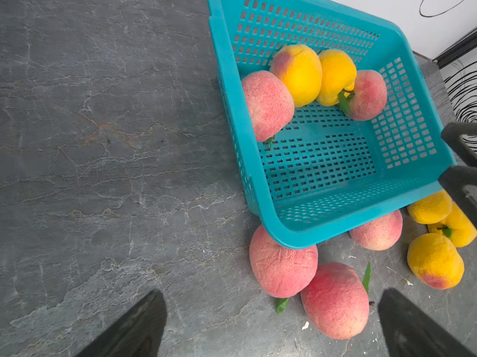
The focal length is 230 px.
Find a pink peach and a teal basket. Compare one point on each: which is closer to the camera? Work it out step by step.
Pink peach: pixel (284, 267), depth ≈ 21.8 cm
Teal basket: pixel (340, 170), depth ≈ 37.3 cm
Compare the depths: 21.8 < 37.3
Answer: pink peach
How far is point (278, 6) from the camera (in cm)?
27.2
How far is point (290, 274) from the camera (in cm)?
21.7
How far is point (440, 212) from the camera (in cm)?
37.7
